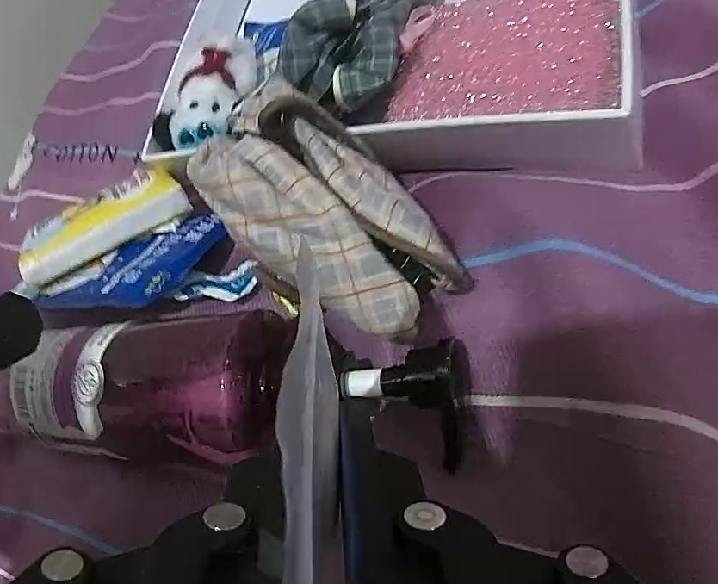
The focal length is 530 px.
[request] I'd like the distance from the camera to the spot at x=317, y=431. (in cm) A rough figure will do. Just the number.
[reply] 9
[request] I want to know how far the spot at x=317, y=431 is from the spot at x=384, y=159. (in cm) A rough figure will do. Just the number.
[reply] 14
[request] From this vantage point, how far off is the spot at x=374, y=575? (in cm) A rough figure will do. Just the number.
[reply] 7
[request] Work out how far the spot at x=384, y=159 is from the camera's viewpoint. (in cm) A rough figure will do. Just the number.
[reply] 21
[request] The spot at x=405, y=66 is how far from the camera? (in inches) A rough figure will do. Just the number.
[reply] 8
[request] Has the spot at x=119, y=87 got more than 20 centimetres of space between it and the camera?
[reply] Yes
